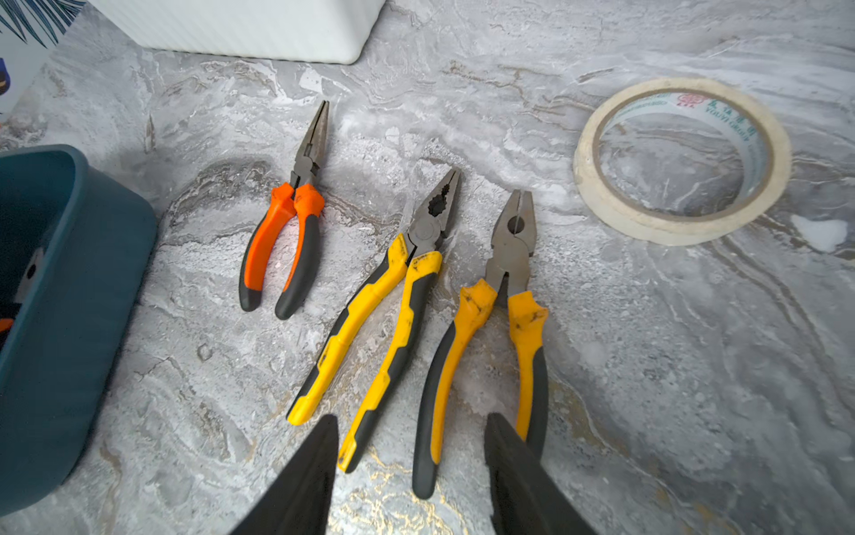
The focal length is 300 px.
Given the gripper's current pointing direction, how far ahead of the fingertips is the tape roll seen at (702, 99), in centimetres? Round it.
14 centimetres.
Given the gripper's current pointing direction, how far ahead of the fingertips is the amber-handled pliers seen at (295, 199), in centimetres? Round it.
15 centimetres.
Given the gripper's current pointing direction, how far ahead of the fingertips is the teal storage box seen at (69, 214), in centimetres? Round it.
12 centimetres.
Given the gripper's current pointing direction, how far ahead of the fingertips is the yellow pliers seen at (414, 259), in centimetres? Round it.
10 centimetres.
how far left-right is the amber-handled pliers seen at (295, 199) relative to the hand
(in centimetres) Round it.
About 9 centimetres left.
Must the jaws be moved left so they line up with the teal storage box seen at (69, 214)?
Yes.
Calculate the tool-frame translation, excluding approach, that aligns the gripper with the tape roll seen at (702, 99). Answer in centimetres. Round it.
Go 17 centimetres right and 9 centimetres up.
